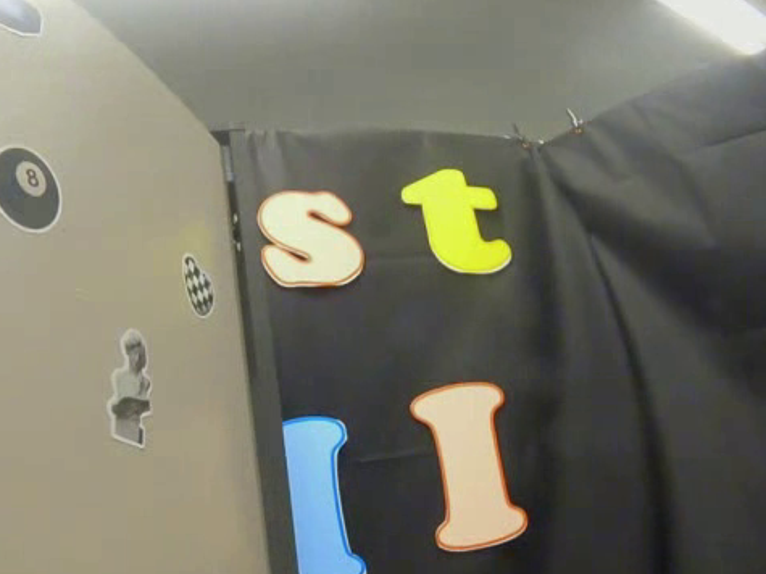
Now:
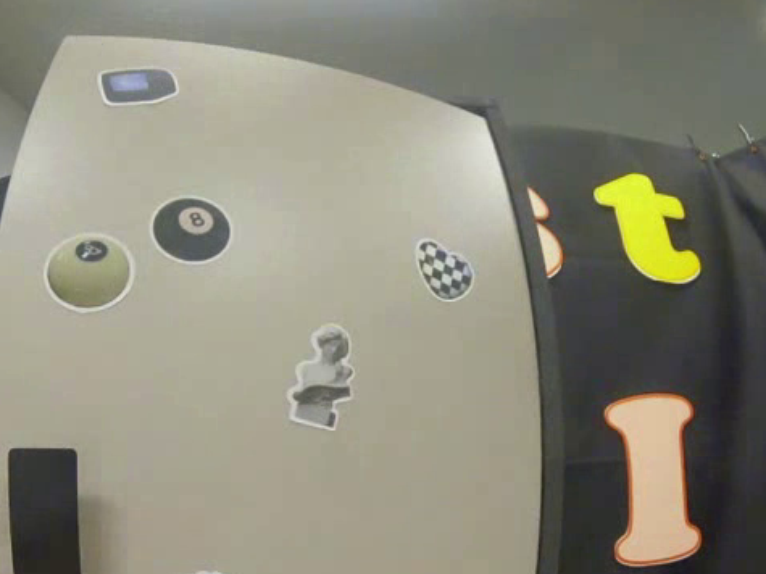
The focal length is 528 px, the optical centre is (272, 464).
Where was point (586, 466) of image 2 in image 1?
[395, 460]
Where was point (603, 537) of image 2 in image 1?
[422, 526]
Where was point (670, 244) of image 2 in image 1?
[479, 235]
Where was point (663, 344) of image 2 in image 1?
[471, 333]
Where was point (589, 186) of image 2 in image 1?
[396, 186]
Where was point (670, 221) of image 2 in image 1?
[480, 212]
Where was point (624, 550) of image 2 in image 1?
[445, 537]
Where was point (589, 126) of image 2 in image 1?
[402, 126]
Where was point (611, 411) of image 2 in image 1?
[417, 405]
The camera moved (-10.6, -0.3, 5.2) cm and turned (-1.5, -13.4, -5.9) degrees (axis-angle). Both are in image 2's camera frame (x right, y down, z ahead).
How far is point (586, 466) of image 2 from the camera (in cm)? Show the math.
In image 1: (395, 460)
Lens distortion: too large to triangulate
Depth by eye ≈ 75.6 cm
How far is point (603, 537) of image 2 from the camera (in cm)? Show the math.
In image 1: (422, 526)
Lens distortion: too large to triangulate
Depth by eye ≈ 73.7 cm
